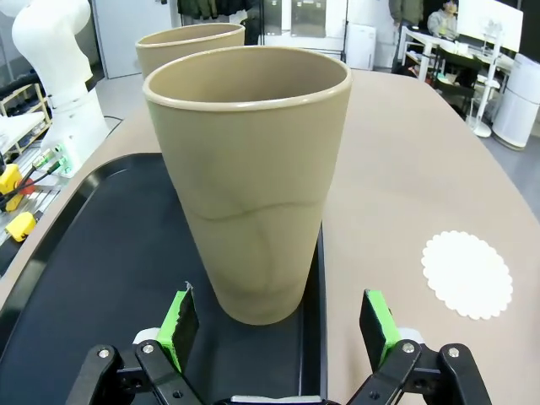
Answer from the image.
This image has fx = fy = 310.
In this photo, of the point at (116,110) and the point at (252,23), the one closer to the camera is the point at (116,110).
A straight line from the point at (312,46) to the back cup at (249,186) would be 399.5 cm long.
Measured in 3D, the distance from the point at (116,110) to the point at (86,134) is 248.4 cm.
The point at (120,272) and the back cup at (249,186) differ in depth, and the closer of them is the back cup at (249,186).
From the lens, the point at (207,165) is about 10.1 cm away.
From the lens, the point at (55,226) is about 25.4 cm away.
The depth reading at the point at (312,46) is 345.7 cm.
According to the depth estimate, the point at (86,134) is 53.7 cm from the camera.
